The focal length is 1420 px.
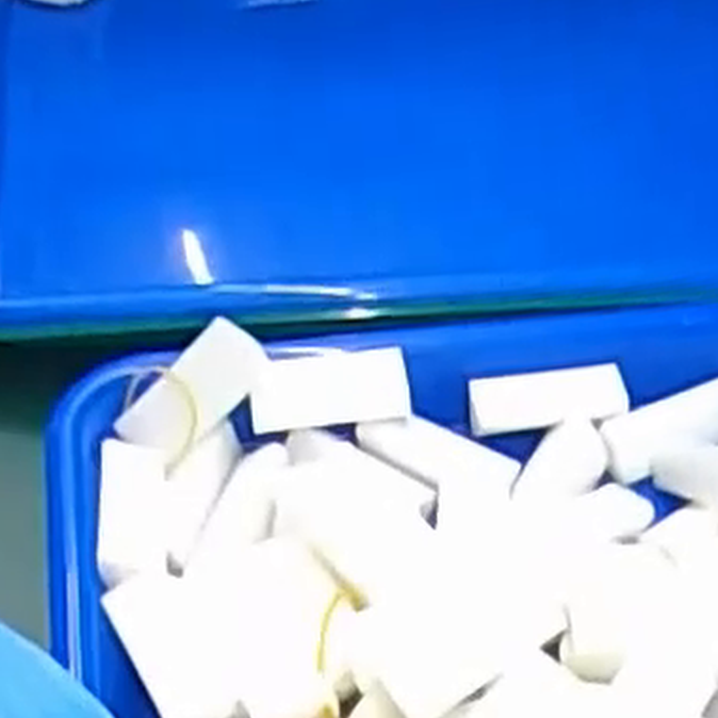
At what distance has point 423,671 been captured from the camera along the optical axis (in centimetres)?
33.9

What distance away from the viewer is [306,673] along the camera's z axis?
336 mm

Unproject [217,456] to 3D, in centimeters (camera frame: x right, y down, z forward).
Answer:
(-4.0, 2.8, 40.1)

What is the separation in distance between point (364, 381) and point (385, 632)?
3.41 inches

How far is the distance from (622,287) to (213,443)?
134 mm

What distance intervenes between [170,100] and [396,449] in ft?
0.66

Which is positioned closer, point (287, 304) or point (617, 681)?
point (617, 681)

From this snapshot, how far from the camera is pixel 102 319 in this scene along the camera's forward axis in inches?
16.51

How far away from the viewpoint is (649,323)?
1.416 ft

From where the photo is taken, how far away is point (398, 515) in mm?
383

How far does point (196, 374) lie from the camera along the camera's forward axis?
0.40 m

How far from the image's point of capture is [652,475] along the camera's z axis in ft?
1.35

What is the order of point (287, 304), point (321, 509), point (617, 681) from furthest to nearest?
point (287, 304), point (321, 509), point (617, 681)

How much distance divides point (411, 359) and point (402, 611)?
9.1 centimetres

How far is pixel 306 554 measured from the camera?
0.37m

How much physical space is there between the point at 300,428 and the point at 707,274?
13.6cm

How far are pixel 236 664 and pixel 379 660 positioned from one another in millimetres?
35

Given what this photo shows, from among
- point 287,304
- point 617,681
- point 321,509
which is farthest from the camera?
point 287,304

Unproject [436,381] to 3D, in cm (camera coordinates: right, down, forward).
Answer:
(2.3, 0.7, 42.2)

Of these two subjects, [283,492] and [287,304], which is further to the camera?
[287,304]

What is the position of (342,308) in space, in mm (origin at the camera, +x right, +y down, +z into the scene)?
(-5, -15, 429)

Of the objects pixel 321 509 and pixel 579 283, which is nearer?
pixel 321 509

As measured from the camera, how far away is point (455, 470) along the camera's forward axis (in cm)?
40.1
